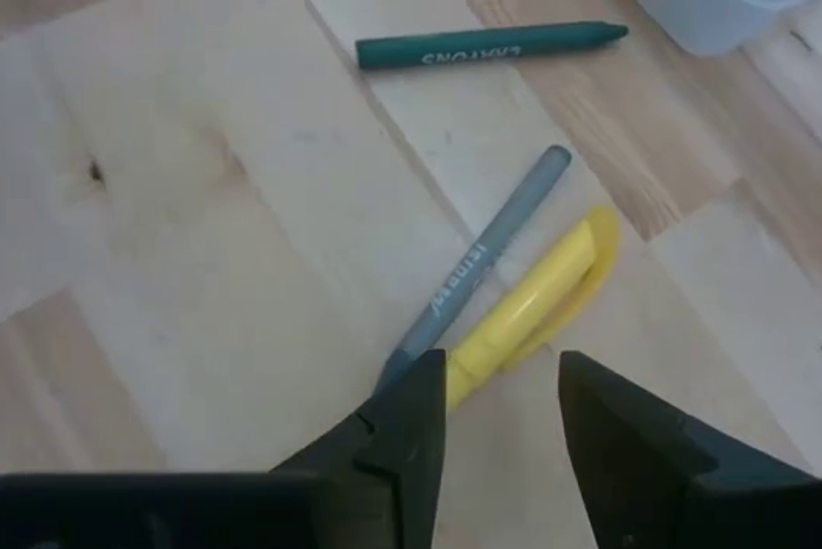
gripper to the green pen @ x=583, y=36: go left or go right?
Right
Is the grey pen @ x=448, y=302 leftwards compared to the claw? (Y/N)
Y
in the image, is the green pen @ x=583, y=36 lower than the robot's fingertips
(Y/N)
N
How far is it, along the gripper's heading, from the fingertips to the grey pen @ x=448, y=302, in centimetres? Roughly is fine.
About 3 centimetres
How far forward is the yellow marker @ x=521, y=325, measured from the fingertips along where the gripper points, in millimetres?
About 25 millimetres
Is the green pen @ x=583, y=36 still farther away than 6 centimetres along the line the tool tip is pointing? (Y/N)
Y
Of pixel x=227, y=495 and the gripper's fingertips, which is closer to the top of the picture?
The gripper's fingertips
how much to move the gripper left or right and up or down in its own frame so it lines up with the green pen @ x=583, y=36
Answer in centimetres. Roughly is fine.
Right 3 centimetres and up 7 centimetres
